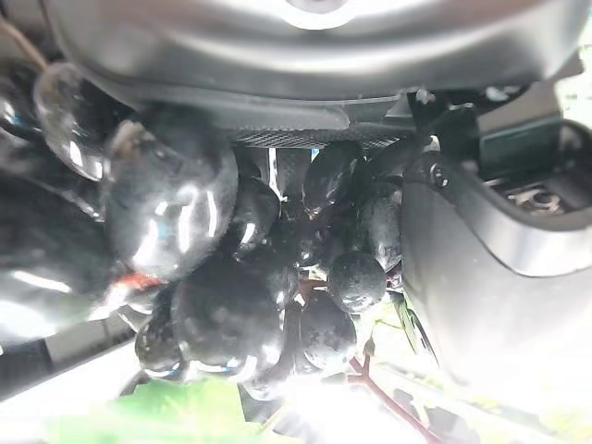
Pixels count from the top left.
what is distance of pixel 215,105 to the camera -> 61 millimeters.
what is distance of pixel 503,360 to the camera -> 70 millimeters.
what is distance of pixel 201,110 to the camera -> 63 millimeters.
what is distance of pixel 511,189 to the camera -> 59 millimeters.
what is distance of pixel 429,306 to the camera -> 78 millimeters.
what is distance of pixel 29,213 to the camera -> 61 millimeters.
